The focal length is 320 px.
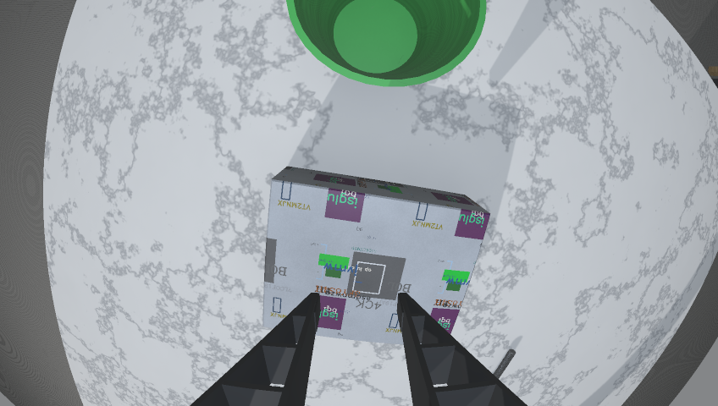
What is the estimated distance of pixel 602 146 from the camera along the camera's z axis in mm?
203

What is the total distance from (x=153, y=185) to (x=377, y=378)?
24.6 cm

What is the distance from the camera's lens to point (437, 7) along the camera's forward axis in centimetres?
14.4

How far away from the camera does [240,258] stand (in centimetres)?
21.9

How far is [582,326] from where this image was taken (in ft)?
0.83

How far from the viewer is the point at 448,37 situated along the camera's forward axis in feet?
0.45

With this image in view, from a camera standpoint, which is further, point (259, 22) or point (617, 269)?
point (617, 269)

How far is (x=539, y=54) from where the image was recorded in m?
0.18

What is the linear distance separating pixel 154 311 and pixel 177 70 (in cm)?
20.4

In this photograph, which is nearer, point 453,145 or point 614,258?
point 453,145

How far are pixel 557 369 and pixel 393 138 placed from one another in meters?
0.31

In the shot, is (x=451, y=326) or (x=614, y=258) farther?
(x=614, y=258)

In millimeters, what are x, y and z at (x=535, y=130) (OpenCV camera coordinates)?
(126, -52, 199)

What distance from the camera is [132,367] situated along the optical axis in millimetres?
254

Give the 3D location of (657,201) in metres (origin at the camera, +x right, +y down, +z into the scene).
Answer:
(0.300, -0.001, 0.218)

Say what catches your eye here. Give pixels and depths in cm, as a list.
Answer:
- bolt (505, 363): 24.6 cm
- cup (389, 36): 17.7 cm
- box (367, 251): 17.1 cm

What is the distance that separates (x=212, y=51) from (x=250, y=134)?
0.07 m

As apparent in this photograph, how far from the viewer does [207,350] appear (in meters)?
0.24
